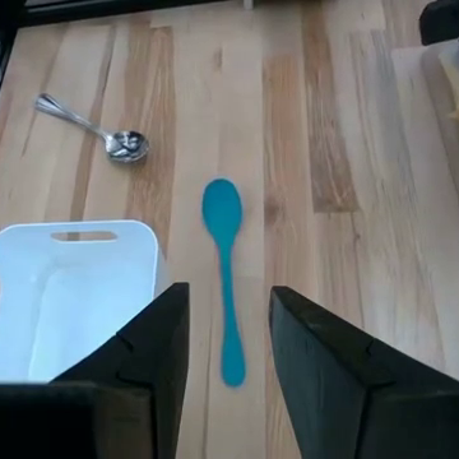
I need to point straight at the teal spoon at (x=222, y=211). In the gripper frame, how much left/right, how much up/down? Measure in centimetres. Move the gripper 1.6 centimetres right and 6.1 centimetres down.
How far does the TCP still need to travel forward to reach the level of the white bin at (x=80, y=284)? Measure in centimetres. About 24.4 centimetres.
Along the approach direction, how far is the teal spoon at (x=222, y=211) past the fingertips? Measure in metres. Roughly 0.265 metres ahead of the tips.
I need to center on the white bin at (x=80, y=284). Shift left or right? Left, I think.
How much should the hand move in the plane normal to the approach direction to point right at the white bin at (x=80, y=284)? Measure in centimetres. The sideways and vertical offset from the gripper's axis to the white bin at (x=80, y=284) is 11.4 centimetres left and 12.6 centimetres down.
